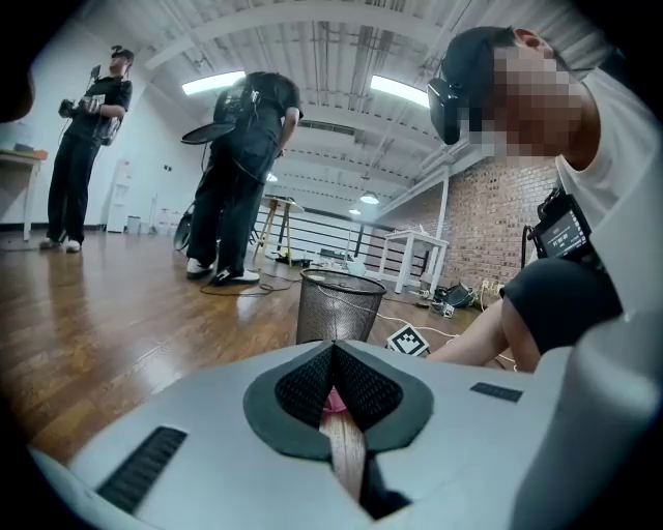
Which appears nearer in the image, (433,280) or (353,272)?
(433,280)

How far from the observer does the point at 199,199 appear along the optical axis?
720 millimetres

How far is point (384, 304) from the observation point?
1.206 m

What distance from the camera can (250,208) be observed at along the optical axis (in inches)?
33.33

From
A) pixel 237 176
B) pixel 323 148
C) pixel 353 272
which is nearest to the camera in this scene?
pixel 237 176

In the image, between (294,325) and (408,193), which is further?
(408,193)

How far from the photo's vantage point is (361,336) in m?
0.346

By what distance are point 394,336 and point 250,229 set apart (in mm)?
963

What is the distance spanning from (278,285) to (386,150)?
13.195ft

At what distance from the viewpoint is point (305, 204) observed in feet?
20.346

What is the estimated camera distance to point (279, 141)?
2.896 ft

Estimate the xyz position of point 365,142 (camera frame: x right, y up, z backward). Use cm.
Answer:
(74.6, 291.6, -314.4)

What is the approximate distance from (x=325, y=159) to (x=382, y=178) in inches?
71.30

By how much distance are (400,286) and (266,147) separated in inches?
75.16

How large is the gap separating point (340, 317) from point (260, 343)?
319mm

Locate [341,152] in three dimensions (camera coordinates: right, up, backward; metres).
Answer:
(0.210, 3.152, -3.864)

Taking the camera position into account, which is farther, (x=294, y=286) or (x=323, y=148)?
(x=323, y=148)

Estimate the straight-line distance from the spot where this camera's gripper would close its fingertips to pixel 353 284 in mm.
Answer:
412

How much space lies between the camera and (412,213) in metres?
4.143

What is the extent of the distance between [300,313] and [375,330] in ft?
1.681

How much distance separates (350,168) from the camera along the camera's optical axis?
4242mm

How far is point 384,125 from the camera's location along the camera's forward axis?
2326mm

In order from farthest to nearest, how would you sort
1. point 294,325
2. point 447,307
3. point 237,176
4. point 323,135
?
point 323,135, point 447,307, point 237,176, point 294,325

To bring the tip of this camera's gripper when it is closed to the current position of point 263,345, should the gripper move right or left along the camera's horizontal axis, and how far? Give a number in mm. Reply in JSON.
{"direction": "left", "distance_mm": 234}

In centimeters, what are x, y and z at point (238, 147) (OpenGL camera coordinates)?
(-52.1, 64.2, -66.2)

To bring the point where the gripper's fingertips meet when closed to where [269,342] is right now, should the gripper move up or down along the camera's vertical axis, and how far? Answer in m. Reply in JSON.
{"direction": "down", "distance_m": 0.209}

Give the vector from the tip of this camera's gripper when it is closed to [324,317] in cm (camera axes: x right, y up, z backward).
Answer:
(-2.8, -6.2, -21.9)
